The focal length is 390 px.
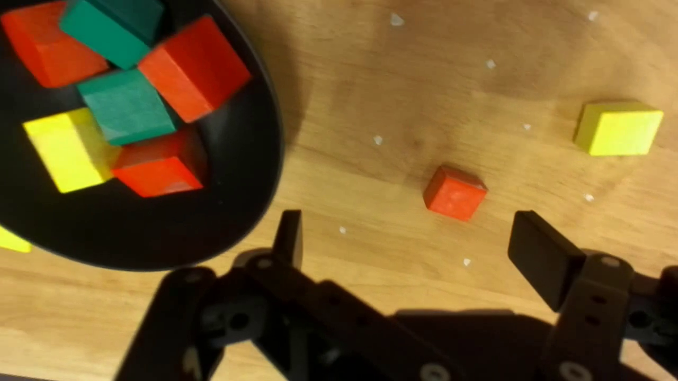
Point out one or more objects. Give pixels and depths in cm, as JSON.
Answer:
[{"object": "red cube", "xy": [455, 193], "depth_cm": 25.8}, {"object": "cubes", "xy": [130, 109], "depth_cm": 20.8}, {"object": "black bowl", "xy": [243, 158], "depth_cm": 23.6}]

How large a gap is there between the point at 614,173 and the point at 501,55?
126mm

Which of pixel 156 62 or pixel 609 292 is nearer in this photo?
pixel 609 292

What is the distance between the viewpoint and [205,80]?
0.628ft

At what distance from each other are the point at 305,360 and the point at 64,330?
1.147 feet

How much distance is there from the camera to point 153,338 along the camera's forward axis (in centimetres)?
8.4

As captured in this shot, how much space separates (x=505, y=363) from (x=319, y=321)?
4.0 centimetres

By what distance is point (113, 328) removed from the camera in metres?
0.345

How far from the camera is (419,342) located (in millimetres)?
75

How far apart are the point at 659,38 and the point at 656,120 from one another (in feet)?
0.154

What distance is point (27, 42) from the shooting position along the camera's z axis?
7.06 inches

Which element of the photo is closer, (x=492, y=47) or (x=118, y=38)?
(x=118, y=38)

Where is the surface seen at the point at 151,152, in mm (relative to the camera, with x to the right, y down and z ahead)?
(-106, -22, 216)

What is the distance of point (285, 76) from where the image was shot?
0.232 m

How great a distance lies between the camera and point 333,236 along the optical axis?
296 millimetres

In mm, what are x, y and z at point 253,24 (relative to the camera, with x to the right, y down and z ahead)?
(-49, -94, 217)

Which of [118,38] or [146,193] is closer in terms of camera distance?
[118,38]

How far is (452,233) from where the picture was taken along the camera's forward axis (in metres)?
0.296
